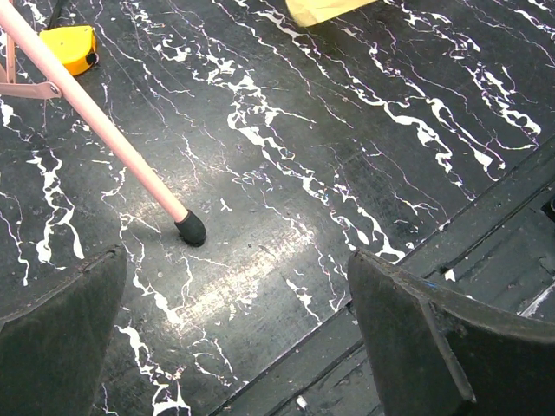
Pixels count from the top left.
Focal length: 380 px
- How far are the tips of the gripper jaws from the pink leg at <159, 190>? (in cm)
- 15.7 cm
